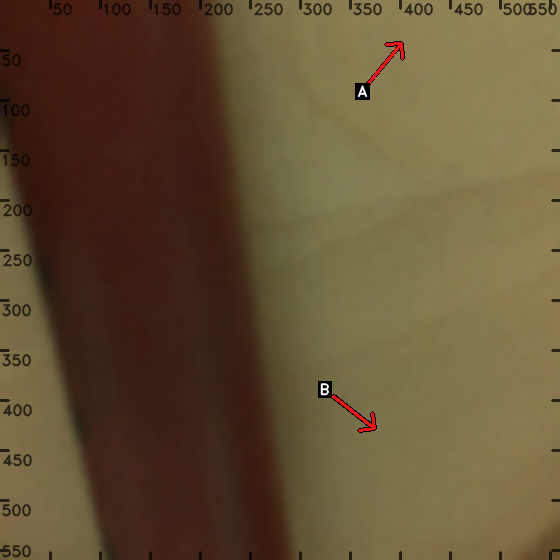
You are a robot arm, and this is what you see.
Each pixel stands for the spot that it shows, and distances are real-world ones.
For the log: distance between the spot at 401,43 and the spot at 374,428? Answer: 1.2 inches
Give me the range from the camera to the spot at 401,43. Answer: 3.1 inches
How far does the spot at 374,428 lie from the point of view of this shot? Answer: 3.6 inches
